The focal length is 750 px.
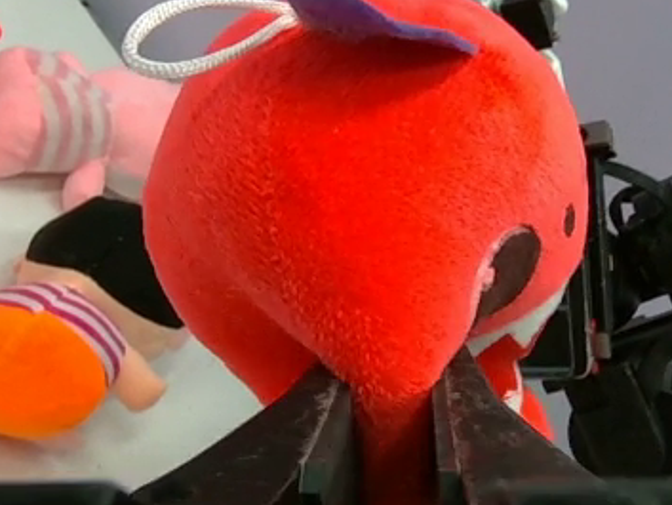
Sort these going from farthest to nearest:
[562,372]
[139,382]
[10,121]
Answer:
[10,121] > [139,382] > [562,372]

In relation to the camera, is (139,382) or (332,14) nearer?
(332,14)

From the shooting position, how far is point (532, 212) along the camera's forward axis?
12.6 centimetres

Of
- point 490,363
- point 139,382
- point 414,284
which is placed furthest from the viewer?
point 139,382

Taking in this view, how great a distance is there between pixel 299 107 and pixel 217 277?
0.105 feet

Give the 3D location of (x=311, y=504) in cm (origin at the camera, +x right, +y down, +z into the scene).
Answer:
(-0.2, 2.5, 7.6)

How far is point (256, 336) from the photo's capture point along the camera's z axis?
13.2cm

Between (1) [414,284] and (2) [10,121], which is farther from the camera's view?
(2) [10,121]

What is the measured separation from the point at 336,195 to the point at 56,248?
37.8cm

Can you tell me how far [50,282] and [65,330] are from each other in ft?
0.137

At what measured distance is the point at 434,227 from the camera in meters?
0.117

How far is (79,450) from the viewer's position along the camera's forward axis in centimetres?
46.5

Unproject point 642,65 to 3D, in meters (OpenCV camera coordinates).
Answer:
(0.258, -0.158, 0.602)

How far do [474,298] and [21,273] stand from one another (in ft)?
1.323

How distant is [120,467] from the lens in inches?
18.77

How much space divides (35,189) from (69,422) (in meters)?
0.224

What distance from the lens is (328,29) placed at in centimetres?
12.6

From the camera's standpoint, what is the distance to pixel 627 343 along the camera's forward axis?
12.64 inches

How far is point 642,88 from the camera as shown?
1.985 ft

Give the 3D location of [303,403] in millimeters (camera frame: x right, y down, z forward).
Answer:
(-4, 21, 106)

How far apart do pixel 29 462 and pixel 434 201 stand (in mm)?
391

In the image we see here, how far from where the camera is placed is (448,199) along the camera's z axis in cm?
11.9

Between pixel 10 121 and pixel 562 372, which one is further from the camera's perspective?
pixel 10 121
